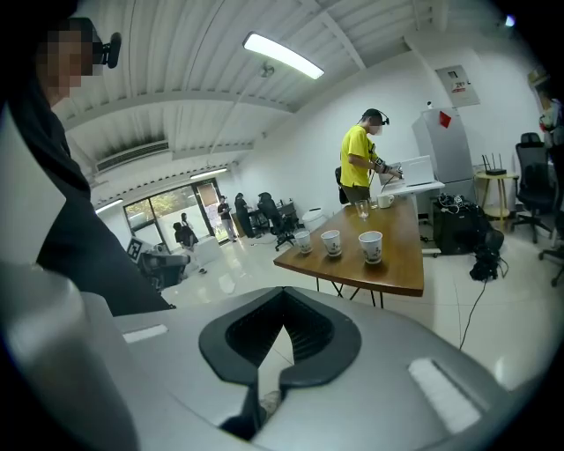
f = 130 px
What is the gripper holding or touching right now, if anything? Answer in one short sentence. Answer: The gripper doesn't appear to be holding or touching anything.
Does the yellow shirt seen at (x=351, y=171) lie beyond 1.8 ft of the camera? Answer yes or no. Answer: Yes
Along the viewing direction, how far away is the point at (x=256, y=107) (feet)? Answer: 7.0 ft
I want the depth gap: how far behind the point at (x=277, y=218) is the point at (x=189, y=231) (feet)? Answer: 2.1 ft
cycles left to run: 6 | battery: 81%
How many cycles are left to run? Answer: 6 cycles
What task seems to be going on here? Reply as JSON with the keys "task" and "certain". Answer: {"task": "possibly handling or arranging the cups on the wooden surface", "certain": false}
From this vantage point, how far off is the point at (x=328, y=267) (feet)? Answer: 1.5 ft
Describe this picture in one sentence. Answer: A fisheye view over a gripper shows a bright white room with office chairs and several people, including one in bright clothing working at a laptop-like device near a wooden table.
